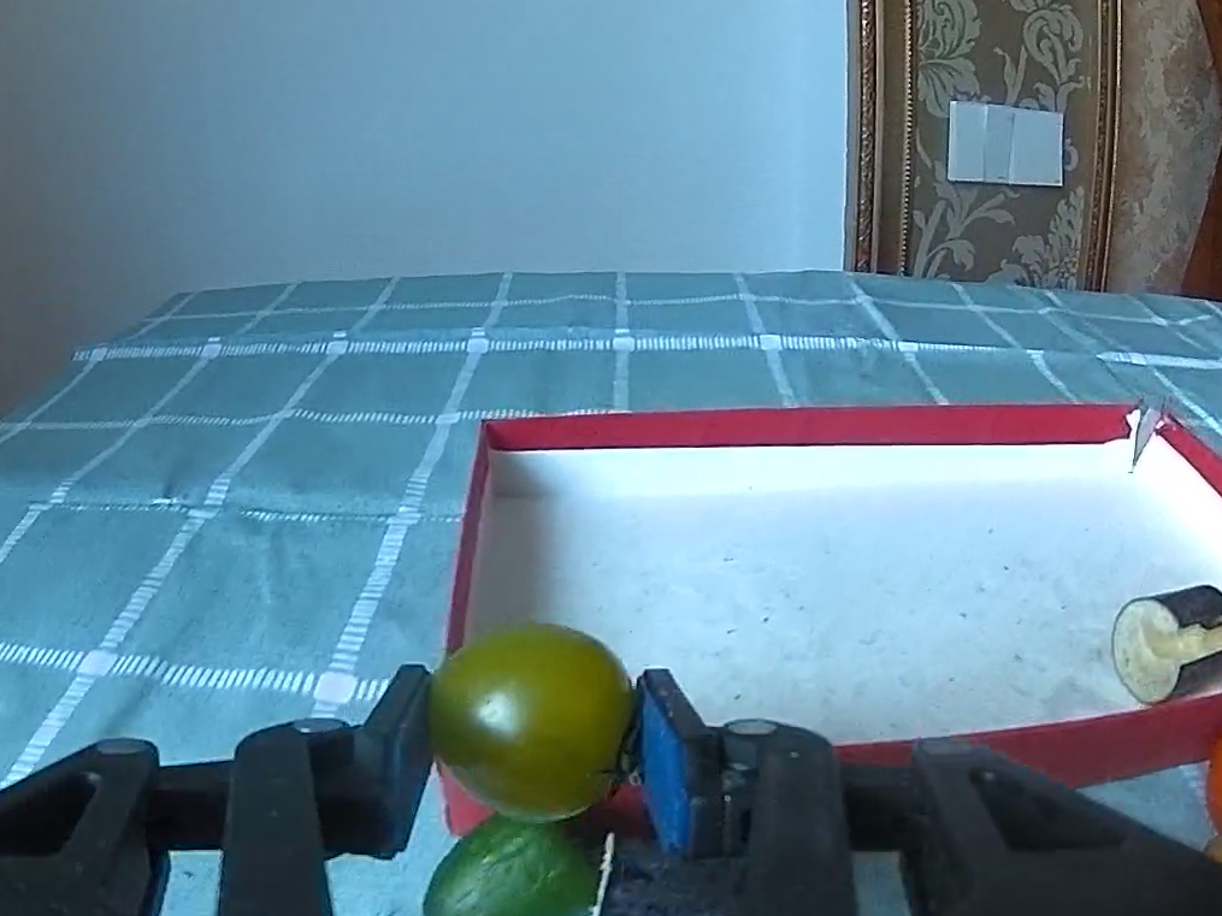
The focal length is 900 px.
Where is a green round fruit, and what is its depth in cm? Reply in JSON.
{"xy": [535, 703], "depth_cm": 13.0}
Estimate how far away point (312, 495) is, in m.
0.386
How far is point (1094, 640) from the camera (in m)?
0.268
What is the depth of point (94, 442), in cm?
44.6
